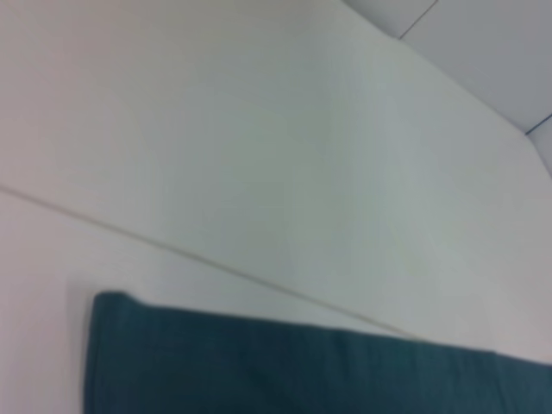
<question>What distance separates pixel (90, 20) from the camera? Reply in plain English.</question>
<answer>About 411 millimeters from the camera.</answer>
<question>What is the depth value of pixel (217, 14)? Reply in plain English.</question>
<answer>Close to 547 millimeters.</answer>
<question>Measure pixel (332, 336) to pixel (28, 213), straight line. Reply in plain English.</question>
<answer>It comes to 215 millimeters.</answer>
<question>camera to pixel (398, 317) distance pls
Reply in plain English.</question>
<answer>Its depth is about 439 millimeters.</answer>
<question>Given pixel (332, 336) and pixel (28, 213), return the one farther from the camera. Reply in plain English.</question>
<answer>Pixel (332, 336) sits farther back.</answer>
